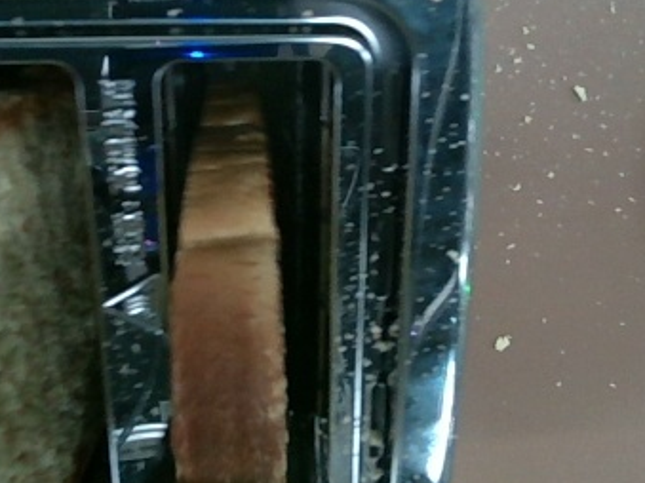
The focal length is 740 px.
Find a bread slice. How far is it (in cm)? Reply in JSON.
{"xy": [233, 362], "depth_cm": 11.6}
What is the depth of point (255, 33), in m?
0.14
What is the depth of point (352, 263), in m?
0.16
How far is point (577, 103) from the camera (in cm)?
34.8
